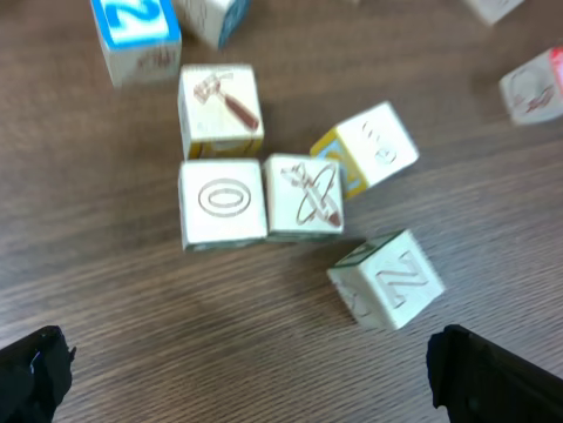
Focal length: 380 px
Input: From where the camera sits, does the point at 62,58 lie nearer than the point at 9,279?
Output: No.
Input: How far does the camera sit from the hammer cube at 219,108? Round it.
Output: 6 inches.
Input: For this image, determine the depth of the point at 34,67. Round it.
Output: 6 inches.
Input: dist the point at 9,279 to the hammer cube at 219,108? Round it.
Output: 4 inches.
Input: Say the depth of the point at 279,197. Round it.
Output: 6 inches.
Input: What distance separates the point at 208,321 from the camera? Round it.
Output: 6 inches.
